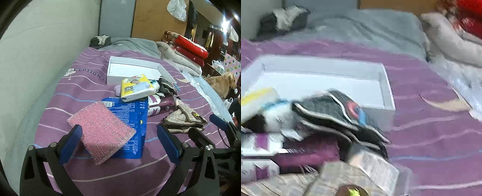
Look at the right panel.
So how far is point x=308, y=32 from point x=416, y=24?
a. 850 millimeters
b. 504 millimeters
b
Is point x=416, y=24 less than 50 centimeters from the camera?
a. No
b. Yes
a
